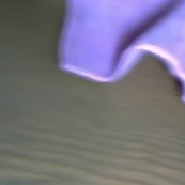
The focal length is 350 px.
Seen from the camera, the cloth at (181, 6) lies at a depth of 327 millimetres.
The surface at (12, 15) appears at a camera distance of 277 millimetres.
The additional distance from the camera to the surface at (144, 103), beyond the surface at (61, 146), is 48 millimetres.
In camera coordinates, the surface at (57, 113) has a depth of 290 millimetres.
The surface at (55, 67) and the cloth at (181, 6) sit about 127 millimetres from each other.
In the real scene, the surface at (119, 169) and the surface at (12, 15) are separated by 164 millimetres, point to point.
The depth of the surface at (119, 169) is 318 millimetres.
